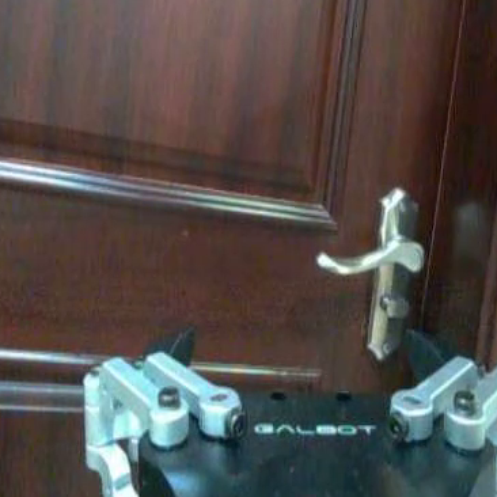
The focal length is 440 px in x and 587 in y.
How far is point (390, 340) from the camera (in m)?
0.49
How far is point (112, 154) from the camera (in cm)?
42.3
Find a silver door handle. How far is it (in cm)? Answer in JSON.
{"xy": [403, 251], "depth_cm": 44.6}
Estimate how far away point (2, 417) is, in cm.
42.7
